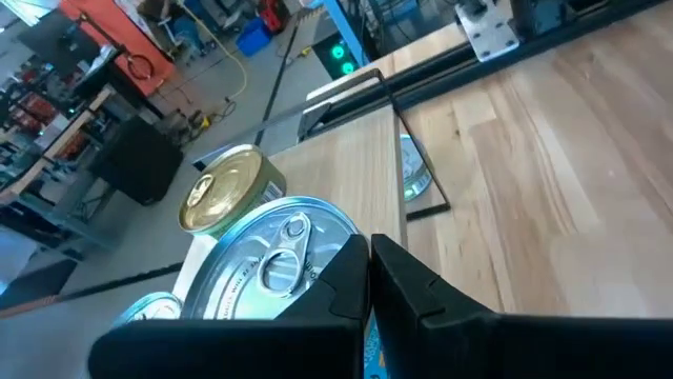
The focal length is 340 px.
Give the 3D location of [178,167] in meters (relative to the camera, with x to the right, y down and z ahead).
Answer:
(-1.556, -0.238, 3.289)

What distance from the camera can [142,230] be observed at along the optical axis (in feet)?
9.429

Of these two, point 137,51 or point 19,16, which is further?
point 137,51

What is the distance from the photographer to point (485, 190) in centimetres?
35.1

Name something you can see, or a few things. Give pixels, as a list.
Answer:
- silver tin (276,263)

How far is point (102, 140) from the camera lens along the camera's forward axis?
3251 mm

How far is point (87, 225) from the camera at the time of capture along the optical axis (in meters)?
2.983

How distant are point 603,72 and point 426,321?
43.3cm

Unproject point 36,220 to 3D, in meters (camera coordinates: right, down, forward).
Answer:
(-2.597, 0.241, 2.892)

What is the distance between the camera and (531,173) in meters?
0.335

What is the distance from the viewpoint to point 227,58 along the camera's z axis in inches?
173.88

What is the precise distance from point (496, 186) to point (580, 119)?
108 mm

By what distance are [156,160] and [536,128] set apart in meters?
3.329

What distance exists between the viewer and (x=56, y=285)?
312.0 cm

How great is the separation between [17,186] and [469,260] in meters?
3.391

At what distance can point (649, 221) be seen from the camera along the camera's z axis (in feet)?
0.845

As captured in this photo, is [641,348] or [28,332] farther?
[28,332]

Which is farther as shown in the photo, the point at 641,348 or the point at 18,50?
the point at 18,50
